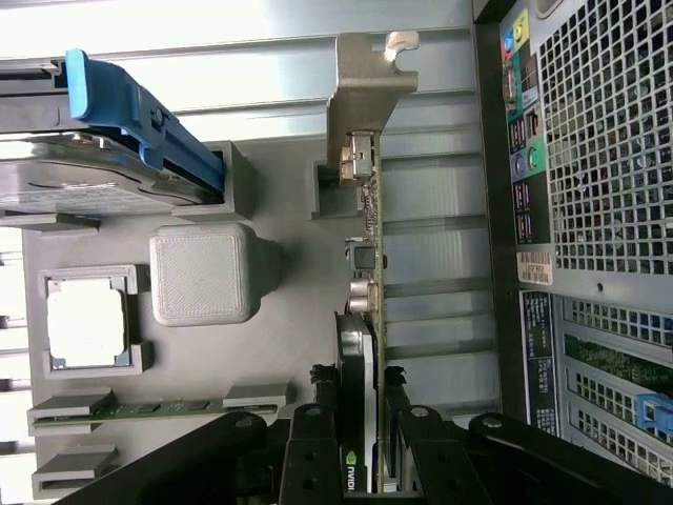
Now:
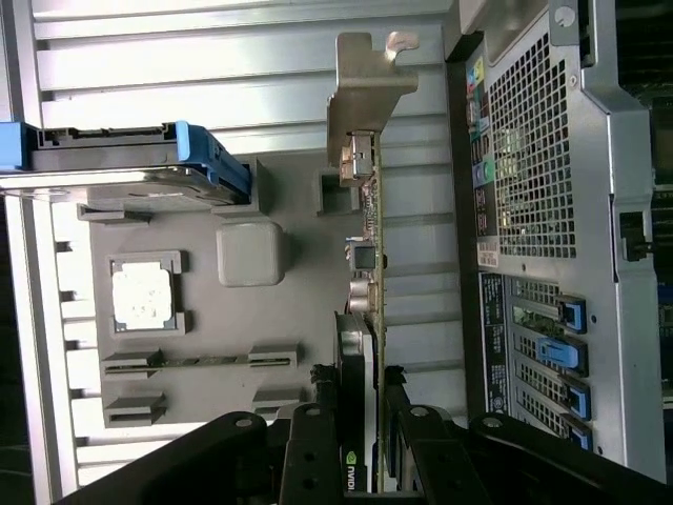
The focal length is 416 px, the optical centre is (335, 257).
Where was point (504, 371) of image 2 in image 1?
[553, 417]
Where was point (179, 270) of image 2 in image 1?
[134, 290]
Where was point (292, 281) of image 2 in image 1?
[282, 303]
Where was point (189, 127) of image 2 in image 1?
[88, 62]
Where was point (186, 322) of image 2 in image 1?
[144, 357]
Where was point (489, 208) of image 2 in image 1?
[536, 208]
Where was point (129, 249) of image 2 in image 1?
[71, 264]
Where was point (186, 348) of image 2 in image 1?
[145, 390]
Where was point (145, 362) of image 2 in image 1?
[88, 411]
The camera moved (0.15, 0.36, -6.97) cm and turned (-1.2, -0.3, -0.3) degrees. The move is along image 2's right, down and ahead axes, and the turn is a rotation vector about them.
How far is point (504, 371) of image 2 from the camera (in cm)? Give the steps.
Same point in image 1: (553, 417)
Lens distortion: small
Without the rotation = (553, 417) rotated by (1.2, 0.3, 0.3) degrees = (553, 409)
Shift in x = 553 - 504 = 49 px
Pixels from centre = 553 - 335 = 218 px
Depth = (focal length * move right - pixels from centre * move ahead) / shift = (416 * 0.15 - 218 * (-6.97)) / 49 = (62.4 - (-1519.46)) / 49 = 1581.86 / 49 = 32.3 cm
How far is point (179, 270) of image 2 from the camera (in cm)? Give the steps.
Same point in image 1: (134, 290)
Lens distortion: small
Without the rotation = (134, 290) rotated by (1.2, 0.3, 0.3) degrees = (137, 280)
Shift in x = 137 - 179 = -42 px
Pixels from centre = 137 - 335 = -198 px
Depth = (focal length * move right - pixels from centre * move ahead) / shift = (416 * 0.15 - (-198) * (-6.97)) / (-42) = (62.4 - 1380.06) / (-42) = -1317.66 / (-42) = 31.4 cm
